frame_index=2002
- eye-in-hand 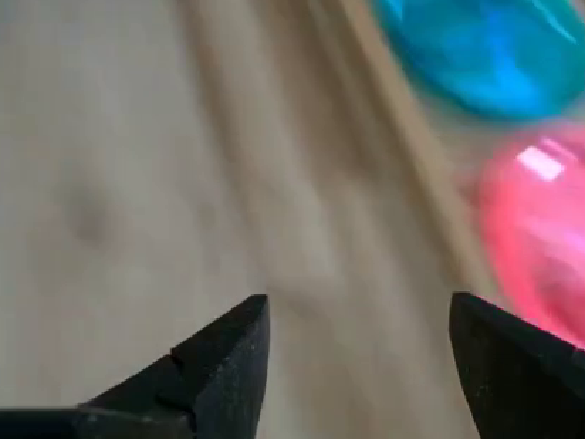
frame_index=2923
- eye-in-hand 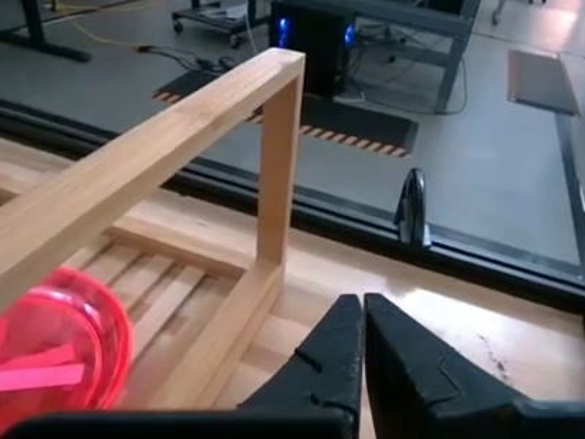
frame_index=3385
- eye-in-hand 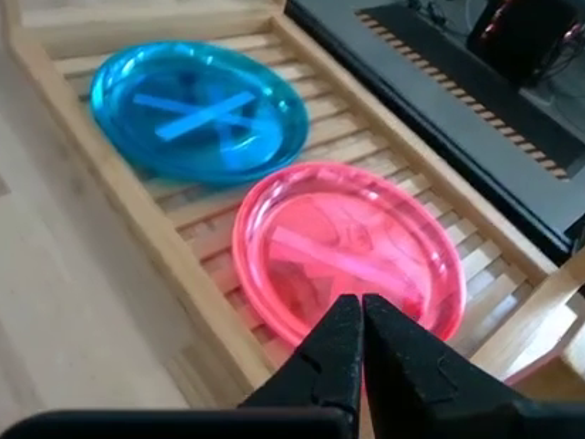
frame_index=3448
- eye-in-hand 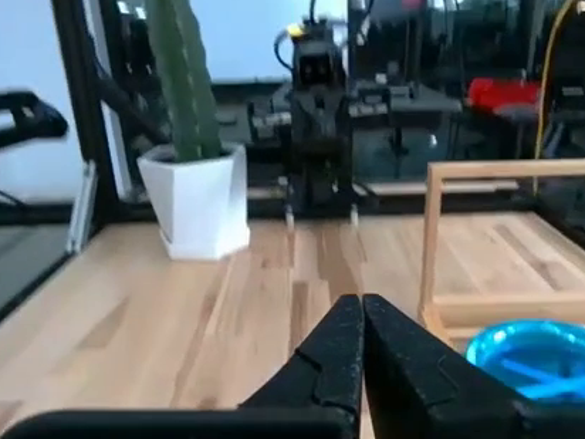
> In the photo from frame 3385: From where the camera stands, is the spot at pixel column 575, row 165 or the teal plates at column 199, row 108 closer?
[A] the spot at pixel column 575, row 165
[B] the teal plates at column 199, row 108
B
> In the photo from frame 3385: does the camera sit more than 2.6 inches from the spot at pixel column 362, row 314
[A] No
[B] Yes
B
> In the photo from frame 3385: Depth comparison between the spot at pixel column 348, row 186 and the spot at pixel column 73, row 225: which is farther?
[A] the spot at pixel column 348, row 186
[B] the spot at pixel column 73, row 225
A
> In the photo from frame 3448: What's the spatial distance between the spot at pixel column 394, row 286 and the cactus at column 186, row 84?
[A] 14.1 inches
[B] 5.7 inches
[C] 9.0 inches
A
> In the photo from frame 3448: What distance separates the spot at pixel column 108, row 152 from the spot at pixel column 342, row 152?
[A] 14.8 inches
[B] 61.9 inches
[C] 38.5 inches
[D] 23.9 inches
A
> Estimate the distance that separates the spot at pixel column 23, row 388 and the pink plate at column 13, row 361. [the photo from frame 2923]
0.9 inches
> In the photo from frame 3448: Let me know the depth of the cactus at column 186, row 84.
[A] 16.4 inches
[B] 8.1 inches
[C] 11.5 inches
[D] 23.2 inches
D
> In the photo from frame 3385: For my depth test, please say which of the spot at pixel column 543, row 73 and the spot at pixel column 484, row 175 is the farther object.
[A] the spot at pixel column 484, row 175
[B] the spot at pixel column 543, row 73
B
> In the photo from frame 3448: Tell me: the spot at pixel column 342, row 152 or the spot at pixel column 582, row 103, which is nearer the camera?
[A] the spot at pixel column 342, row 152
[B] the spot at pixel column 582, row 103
A
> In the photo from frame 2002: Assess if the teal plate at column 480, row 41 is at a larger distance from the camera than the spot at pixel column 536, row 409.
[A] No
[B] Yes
B
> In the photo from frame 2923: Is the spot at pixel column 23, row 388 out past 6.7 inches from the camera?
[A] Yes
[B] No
A
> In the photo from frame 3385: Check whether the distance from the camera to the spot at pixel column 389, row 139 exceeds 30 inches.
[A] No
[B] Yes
A
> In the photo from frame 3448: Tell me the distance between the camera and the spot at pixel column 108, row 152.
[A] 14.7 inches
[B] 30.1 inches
B
